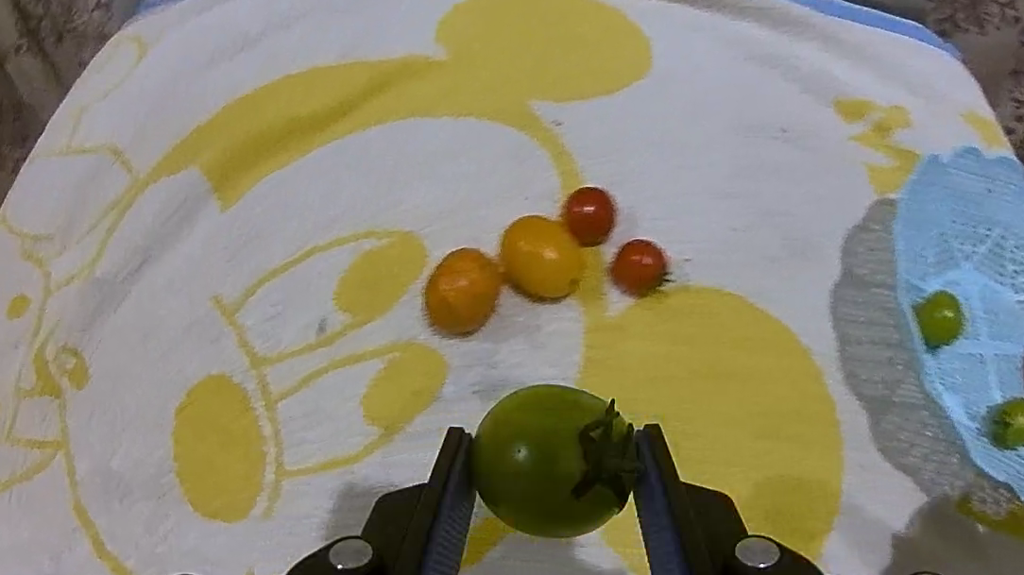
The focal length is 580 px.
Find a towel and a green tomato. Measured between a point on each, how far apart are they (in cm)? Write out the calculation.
Towel: pixel (711, 125), depth ≈ 34.3 cm
Green tomato: pixel (551, 472), depth ≈ 10.5 cm
Gap across the image ≈ 17.0 cm
Depth gap = 34.3 - 10.5 = 23.8 cm
Distance = √(gap across the image² + depth gap²) = √(17.0² + 23.8²) = 29.2 cm
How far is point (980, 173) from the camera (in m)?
0.280
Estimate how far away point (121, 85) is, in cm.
35.0
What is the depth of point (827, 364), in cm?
27.1
